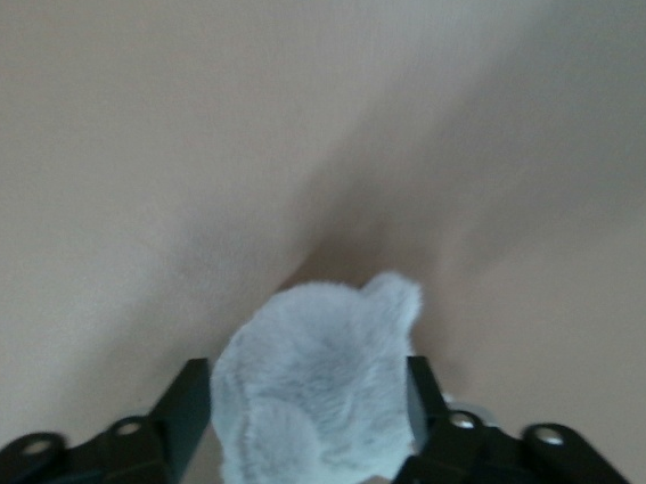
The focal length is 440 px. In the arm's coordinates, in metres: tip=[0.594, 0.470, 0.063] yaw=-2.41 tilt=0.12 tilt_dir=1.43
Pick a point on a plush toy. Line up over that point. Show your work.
Plush toy: at (309, 403)
Going straight down, the gripper lands at: (307, 372)
Gap right in the image ~ 0.002 m
Gap up in the image ~ -0.007 m
Image right, in the arm's axes = (cos(yaw), sin(yaw)) = (cos(-2.41), sin(-2.41)) = (-0.744, -0.668)
Image up, in the arm's axes = (-sin(yaw), cos(yaw)) = (0.668, -0.744)
Move = gap right * image right + gap up * image up = 0.002 * (-0.744, -0.668) + (-0.007) * (0.668, -0.744) = (-0.006, 0.004) m
Target = tip + move = (0.594, 0.470) + (-0.006, 0.004) = (0.588, 0.474) m
Distance to move = sqrt((-0.006)**2 + 0.004**2) = 0.007 m
Lined up before moving (within 0.02 m)? 0.007 < 0.02, so yes
